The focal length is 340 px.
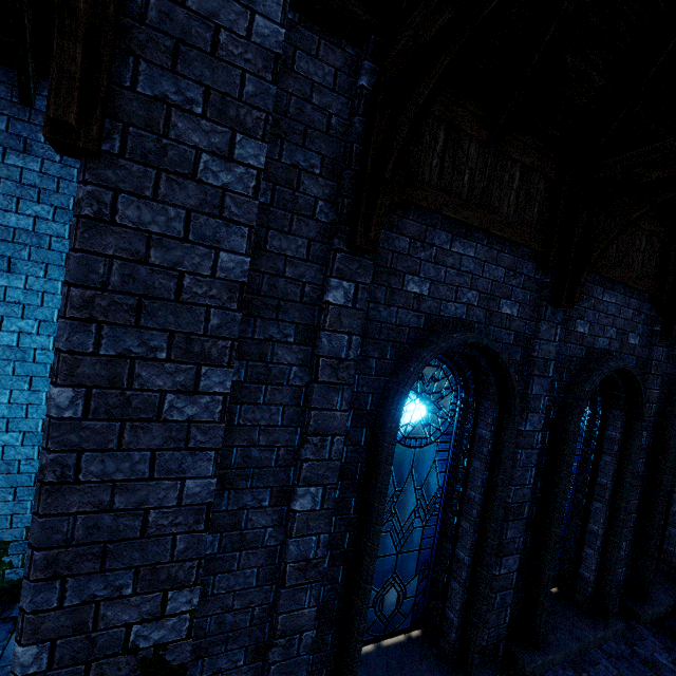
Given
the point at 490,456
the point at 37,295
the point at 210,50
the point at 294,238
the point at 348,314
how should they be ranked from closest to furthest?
the point at 210,50 → the point at 294,238 → the point at 348,314 → the point at 490,456 → the point at 37,295

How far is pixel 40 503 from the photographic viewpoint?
1.96 meters

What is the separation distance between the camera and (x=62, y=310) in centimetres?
194

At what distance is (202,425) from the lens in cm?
228

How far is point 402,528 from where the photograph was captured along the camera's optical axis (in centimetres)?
428

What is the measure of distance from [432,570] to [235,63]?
5.80 metres

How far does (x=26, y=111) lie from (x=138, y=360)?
471 centimetres

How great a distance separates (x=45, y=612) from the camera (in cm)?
201

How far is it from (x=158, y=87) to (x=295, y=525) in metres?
3.48

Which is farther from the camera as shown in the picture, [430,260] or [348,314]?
[430,260]

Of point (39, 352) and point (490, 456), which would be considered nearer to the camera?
point (490, 456)

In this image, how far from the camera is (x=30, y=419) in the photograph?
4.66m

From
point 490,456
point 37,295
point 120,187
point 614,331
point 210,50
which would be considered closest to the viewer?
point 120,187

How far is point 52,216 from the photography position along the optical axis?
4.56 m

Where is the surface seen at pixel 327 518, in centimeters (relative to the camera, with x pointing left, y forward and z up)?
(10, 327, -174)

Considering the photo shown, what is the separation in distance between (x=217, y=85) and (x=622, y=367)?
595cm

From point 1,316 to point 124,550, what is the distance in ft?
13.6

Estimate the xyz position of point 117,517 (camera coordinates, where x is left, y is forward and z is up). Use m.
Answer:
(1.38, 2.12, -1.12)

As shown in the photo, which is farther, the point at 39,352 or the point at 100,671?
the point at 39,352

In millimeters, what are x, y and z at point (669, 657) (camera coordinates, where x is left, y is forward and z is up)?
(-5538, 5652, -5343)

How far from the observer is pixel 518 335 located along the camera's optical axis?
4.29m

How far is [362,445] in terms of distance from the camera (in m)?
3.44

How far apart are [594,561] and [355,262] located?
6383mm
